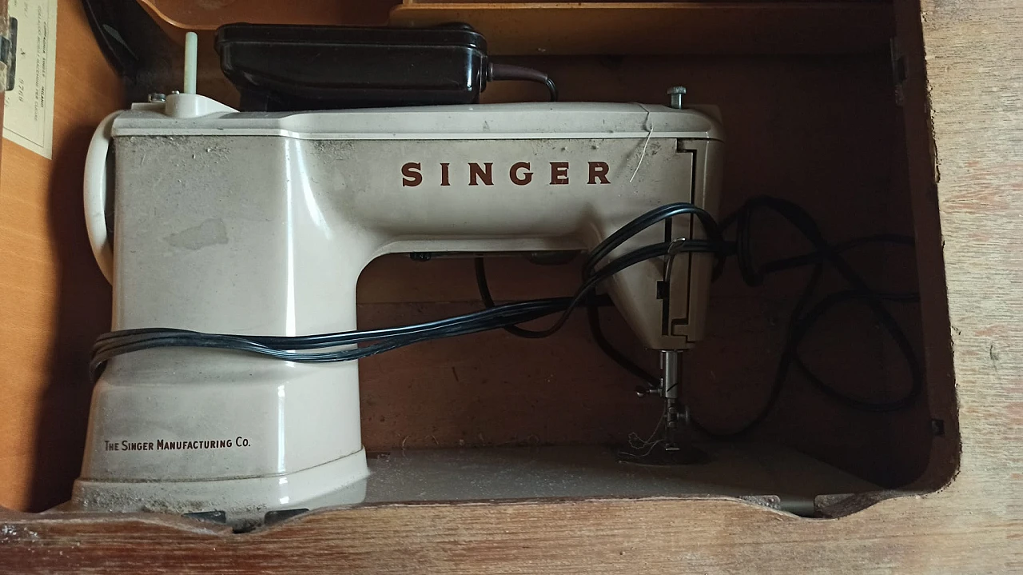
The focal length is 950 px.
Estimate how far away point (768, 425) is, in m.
0.673
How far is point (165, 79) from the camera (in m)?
0.678
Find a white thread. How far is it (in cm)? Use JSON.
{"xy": [643, 147], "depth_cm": 55.3}
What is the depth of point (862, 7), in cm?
59.6
